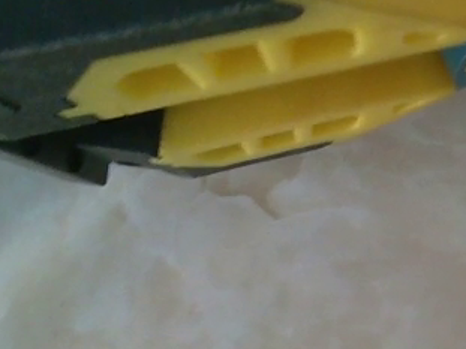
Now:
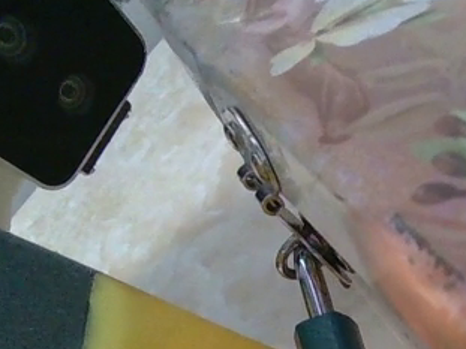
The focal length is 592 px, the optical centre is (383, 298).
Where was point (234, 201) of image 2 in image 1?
out of view
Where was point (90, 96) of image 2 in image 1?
out of view
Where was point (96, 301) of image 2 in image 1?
out of view
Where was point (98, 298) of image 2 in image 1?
out of view
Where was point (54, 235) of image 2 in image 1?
out of view
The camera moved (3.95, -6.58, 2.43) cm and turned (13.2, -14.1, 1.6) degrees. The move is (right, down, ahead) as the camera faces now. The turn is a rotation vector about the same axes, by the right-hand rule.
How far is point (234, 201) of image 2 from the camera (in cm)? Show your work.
Match in image 1: out of view, so can't triangulate
Depth by eye ~ 32.3 cm
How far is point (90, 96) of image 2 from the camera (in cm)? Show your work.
Match in image 1: out of view, so can't triangulate
Depth by eye ~ 13.1 cm
